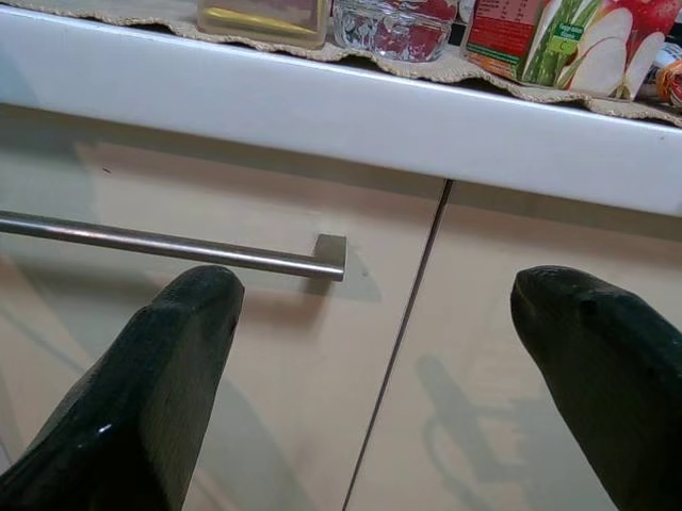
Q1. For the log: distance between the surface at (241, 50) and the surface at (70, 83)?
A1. 72 mm

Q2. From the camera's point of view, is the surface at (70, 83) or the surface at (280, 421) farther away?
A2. The surface at (280, 421)

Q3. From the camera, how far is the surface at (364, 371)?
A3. 276 mm

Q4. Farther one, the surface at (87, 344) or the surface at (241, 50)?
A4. The surface at (87, 344)

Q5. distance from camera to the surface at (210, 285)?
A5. 88 mm

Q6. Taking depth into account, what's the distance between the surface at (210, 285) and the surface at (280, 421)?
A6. 248 mm

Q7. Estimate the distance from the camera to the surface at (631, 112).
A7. 183 mm

